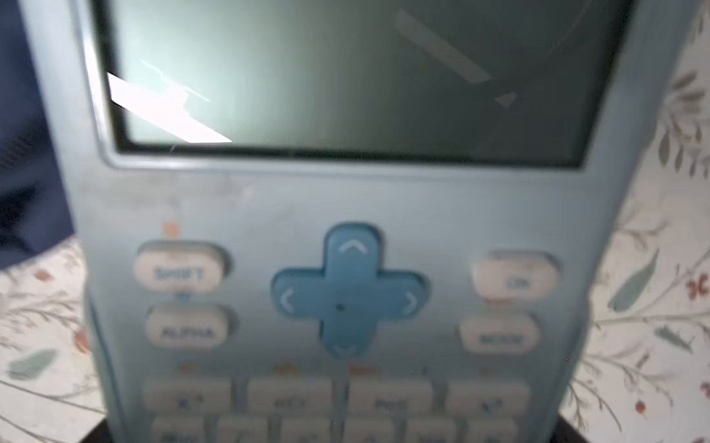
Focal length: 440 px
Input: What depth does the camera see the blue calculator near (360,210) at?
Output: 0.06 metres
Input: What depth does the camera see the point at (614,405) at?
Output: 0.25 metres
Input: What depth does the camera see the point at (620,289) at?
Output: 0.22 metres
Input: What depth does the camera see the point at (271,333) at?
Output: 0.07 metres
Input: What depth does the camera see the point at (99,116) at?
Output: 0.05 metres
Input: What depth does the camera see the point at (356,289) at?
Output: 0.06 metres
